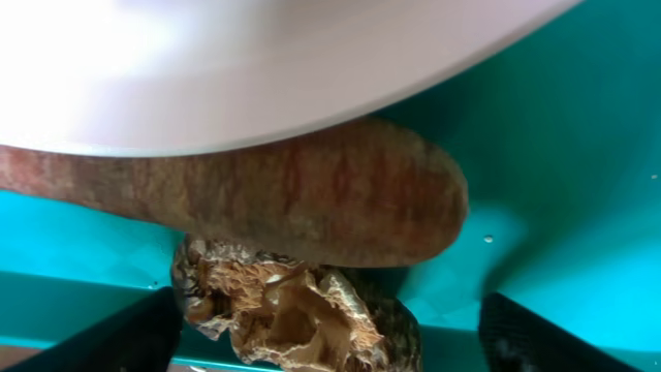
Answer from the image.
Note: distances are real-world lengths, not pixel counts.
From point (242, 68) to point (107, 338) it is 5.8 cm.
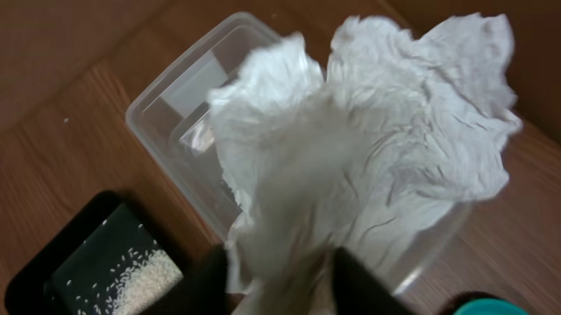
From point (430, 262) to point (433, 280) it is 1.9 cm.
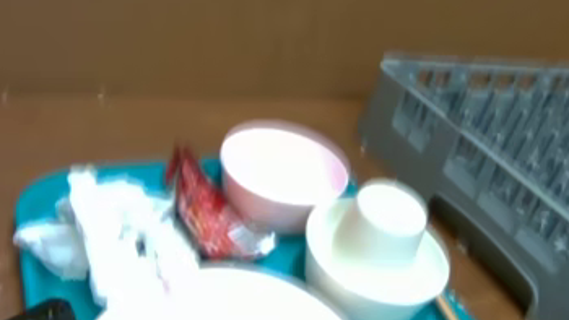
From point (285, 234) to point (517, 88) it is 49.7 cm.
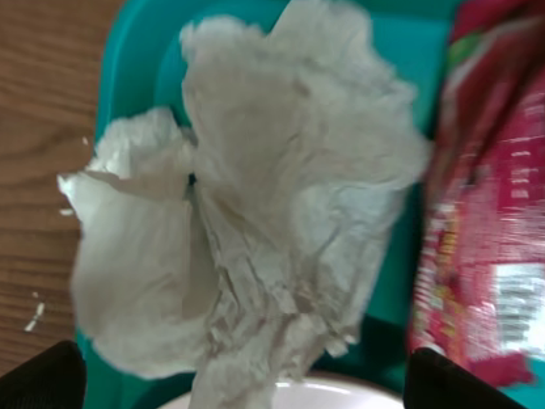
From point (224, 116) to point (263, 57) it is 2.3 cm.
